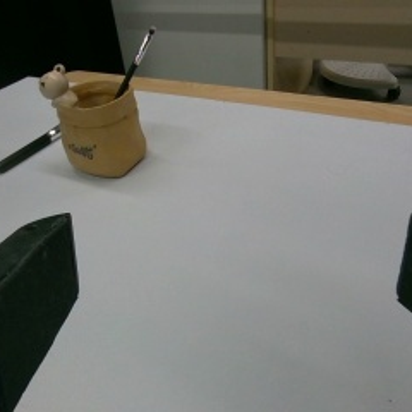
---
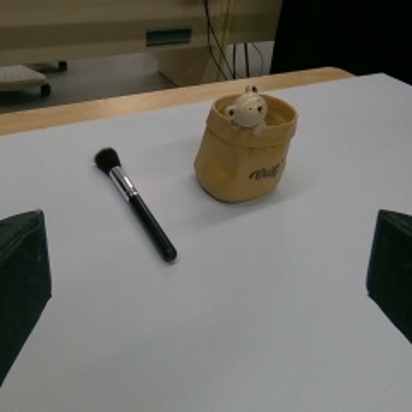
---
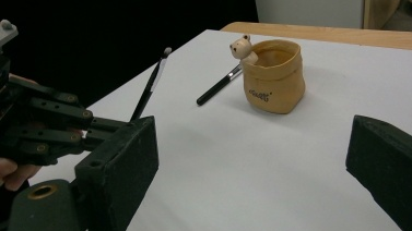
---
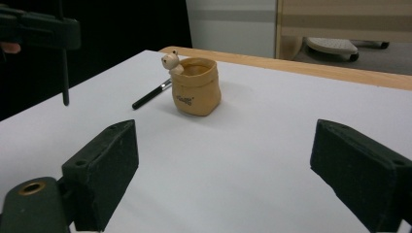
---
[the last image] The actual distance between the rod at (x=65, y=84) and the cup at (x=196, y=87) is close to 7 inches.
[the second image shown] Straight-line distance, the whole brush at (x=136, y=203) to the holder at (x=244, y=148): 4 inches.
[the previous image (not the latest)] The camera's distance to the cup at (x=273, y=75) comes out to 11 inches.
